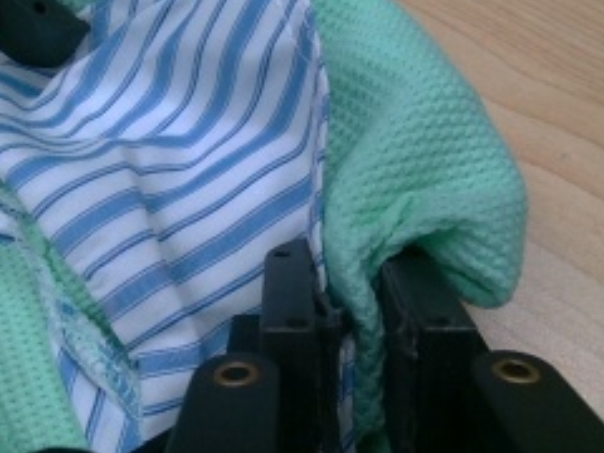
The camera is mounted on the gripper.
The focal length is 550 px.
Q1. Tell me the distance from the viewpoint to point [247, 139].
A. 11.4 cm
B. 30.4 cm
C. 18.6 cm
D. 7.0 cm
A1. A

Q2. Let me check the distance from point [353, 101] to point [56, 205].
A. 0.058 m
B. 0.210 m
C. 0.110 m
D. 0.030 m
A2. A

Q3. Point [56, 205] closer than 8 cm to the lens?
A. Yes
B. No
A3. B

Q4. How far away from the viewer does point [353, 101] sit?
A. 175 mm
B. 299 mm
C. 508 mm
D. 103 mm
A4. D

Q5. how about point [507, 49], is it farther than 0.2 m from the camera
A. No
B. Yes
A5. A

